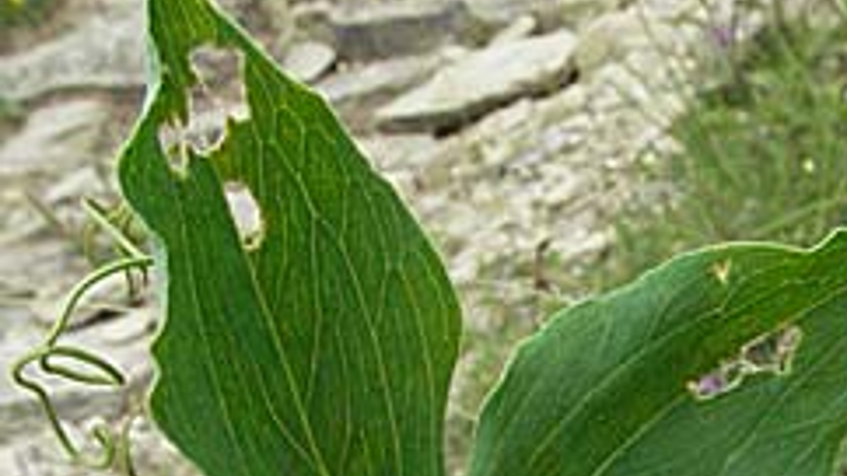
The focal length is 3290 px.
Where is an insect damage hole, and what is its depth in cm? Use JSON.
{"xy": [208, 106], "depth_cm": 42.0}
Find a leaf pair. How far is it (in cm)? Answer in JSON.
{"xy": [561, 442], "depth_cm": 40.1}
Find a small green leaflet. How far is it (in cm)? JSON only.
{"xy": [295, 341], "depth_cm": 39.2}
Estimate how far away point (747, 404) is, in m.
0.414
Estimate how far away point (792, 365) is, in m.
0.411
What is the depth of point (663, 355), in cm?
40.1
